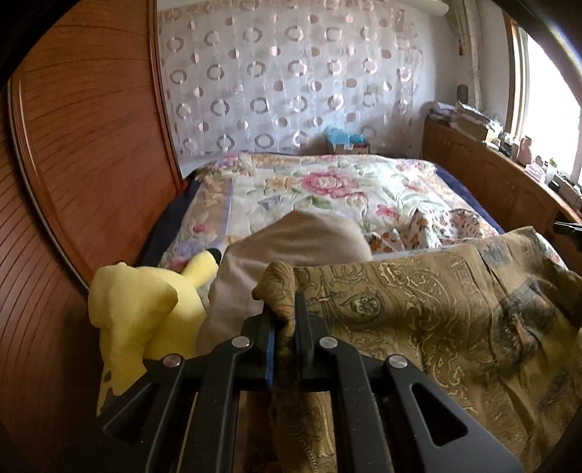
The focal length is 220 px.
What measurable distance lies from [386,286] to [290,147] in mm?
1816

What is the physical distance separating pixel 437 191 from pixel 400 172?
0.753ft

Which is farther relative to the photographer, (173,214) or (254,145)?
(254,145)

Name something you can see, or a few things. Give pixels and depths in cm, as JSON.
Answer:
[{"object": "olive cloth", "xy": [418, 309], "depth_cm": 13.3}, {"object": "bed", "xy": [309, 189], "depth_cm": 91.0}, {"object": "yellow plush", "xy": [145, 309], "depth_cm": 24.4}]

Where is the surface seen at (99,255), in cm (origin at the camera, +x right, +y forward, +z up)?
(-46.5, 42.2, -2.3)

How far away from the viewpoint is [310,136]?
1.70 m

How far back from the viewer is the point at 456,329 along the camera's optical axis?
0.425ft

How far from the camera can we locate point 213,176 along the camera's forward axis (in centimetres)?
96.5

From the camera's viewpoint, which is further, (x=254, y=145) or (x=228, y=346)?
(x=254, y=145)

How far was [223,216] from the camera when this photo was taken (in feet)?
2.35

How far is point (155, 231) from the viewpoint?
67.8 centimetres

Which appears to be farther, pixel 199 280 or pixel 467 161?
pixel 467 161

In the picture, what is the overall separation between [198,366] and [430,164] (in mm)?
1535

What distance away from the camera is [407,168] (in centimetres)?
108.6

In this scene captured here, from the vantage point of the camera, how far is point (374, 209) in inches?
30.95

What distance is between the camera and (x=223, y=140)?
1.65 m

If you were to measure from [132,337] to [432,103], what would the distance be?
8.111 feet

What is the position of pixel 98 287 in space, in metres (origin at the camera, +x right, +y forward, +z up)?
(-0.281, 0.250, -0.063)
